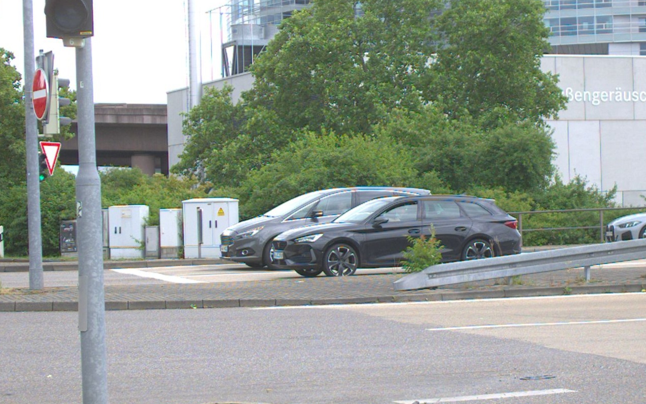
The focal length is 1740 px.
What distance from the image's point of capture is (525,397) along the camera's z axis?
1330 centimetres

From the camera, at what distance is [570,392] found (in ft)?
44.6

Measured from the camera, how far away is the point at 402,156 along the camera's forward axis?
171 ft

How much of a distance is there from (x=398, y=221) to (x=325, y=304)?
23.2ft

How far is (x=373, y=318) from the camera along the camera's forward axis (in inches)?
827

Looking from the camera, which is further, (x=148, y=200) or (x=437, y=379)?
(x=148, y=200)

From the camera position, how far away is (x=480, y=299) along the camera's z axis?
24785 millimetres

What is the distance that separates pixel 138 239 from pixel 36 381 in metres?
37.4

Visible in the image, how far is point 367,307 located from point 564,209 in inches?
1167

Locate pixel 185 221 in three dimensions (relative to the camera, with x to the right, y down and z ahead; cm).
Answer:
(-406, 58, 5134)

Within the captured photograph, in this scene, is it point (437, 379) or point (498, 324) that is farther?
point (498, 324)

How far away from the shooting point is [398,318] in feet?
70.0

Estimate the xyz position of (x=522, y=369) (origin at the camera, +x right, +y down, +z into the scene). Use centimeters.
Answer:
(176, 146, 1532)

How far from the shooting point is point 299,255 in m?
31.1

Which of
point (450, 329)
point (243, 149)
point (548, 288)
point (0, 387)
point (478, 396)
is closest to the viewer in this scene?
point (478, 396)

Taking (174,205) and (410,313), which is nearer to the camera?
(410,313)

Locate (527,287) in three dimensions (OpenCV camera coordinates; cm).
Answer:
(301, 126, 2562)

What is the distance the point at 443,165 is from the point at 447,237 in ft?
93.4

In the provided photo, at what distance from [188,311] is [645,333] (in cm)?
659

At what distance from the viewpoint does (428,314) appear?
21.9m

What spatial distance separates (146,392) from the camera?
14.0m

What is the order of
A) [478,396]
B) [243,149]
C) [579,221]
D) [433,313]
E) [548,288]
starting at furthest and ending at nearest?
[243,149] → [579,221] → [548,288] → [433,313] → [478,396]

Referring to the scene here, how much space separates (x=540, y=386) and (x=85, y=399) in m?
3.65
